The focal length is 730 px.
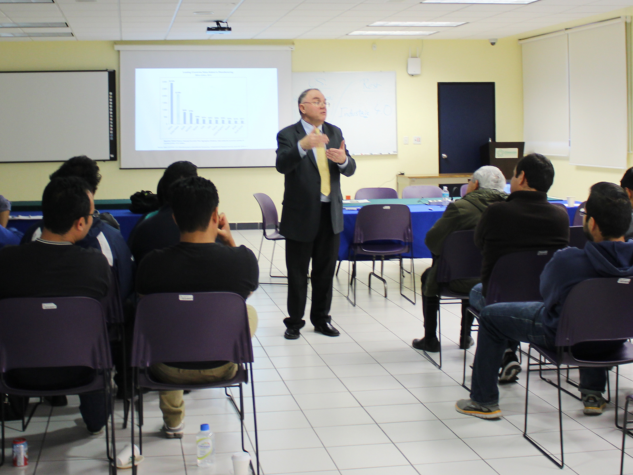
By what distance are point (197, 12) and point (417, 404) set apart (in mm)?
5705

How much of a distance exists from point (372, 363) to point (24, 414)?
198cm

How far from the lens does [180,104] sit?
10.3m

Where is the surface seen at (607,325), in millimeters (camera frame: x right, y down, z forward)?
(1107, 336, 2941)

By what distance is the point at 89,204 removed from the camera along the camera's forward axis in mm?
2852

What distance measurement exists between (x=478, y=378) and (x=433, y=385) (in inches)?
20.2

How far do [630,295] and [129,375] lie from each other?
83.9 inches

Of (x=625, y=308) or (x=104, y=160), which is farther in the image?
(x=104, y=160)

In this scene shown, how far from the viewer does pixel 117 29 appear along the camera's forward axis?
29.4 feet

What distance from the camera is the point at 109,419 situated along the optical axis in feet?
10.6

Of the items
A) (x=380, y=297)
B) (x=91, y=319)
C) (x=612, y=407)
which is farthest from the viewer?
(x=380, y=297)

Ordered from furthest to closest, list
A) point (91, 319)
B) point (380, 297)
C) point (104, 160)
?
point (104, 160) → point (380, 297) → point (91, 319)

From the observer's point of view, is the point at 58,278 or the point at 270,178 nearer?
the point at 58,278

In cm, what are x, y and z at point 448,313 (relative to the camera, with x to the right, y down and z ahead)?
(98, 57, 561)

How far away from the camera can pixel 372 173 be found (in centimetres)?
1107

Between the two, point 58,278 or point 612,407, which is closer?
point 58,278

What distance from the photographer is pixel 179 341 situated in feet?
8.76

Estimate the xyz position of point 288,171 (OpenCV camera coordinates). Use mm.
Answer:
(-182, -419, 4676)

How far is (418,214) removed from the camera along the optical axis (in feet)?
20.7

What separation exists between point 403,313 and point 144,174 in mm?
5862

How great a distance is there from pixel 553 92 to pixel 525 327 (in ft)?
27.2

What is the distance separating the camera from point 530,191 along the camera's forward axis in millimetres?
3708

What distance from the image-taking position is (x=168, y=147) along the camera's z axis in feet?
33.9
